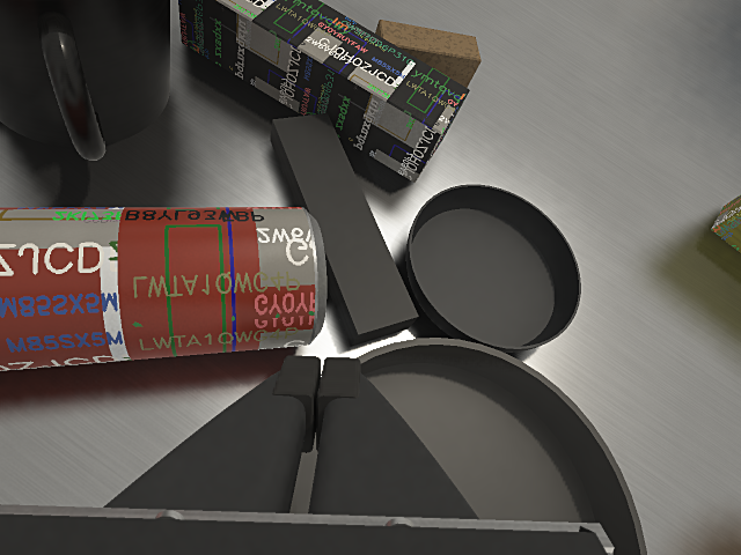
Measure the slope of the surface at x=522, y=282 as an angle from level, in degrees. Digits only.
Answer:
0
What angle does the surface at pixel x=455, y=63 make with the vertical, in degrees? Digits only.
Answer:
1
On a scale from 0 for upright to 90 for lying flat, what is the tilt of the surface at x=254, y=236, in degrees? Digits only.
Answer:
84
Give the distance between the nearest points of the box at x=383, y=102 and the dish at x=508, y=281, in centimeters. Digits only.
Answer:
1.7
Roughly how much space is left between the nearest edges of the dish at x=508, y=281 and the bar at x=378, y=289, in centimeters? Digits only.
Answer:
0.5
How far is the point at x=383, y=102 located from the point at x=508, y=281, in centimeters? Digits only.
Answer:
10.5
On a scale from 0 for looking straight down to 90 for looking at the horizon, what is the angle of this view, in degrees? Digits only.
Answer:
31
